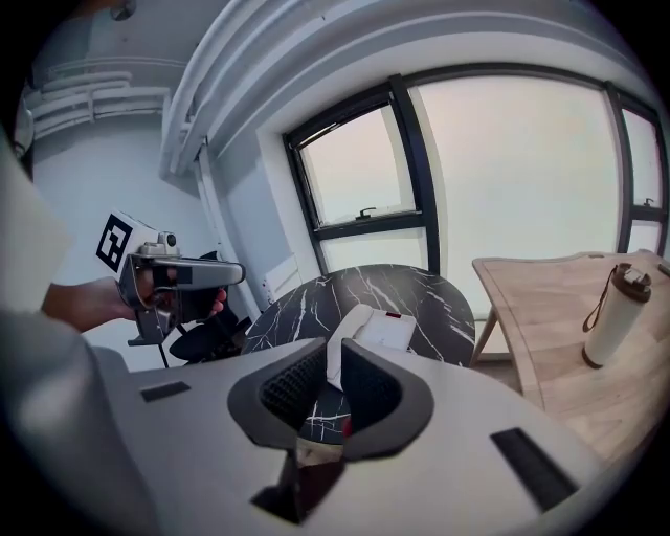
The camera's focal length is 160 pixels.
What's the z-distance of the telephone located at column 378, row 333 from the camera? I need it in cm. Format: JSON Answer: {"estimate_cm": 33.9}
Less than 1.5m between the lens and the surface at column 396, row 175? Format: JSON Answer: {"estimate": true}
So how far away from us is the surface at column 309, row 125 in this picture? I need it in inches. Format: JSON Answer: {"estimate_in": 37.1}
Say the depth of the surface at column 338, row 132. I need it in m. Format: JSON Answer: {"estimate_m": 0.937}
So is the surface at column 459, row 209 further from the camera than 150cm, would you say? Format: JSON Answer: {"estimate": false}
